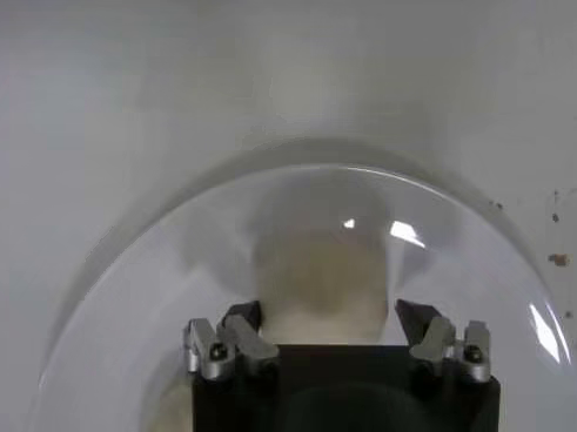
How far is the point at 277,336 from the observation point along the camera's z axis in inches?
9.20

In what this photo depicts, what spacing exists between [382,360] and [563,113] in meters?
0.24

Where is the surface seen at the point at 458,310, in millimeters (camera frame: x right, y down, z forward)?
(109, 60, 238)

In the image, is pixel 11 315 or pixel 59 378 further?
pixel 11 315

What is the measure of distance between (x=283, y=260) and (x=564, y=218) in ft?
0.67

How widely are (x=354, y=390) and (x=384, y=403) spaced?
0.040ft

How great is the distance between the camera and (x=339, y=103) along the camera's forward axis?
0.25 metres

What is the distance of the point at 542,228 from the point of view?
25.9 cm

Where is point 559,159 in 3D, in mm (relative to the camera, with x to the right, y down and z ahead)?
(196, -41, 263)

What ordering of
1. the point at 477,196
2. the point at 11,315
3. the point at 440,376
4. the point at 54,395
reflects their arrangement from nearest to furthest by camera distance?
the point at 440,376
the point at 54,395
the point at 11,315
the point at 477,196

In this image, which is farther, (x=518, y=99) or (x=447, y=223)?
(x=518, y=99)

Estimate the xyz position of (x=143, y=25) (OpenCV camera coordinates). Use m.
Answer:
(-0.090, -0.120, 0.247)

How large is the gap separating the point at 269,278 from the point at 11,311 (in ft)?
0.49

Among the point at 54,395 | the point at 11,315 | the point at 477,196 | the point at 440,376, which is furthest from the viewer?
the point at 477,196

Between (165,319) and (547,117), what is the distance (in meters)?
0.29

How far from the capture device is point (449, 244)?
23.2 centimetres

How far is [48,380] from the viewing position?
0.680 feet

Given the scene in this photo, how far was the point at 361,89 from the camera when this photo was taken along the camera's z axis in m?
0.26

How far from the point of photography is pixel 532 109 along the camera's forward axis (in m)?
0.26

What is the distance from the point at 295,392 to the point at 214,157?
15.6cm

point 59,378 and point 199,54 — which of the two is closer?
point 59,378

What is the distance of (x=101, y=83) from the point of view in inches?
9.58

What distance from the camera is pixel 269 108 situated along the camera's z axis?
0.25 m
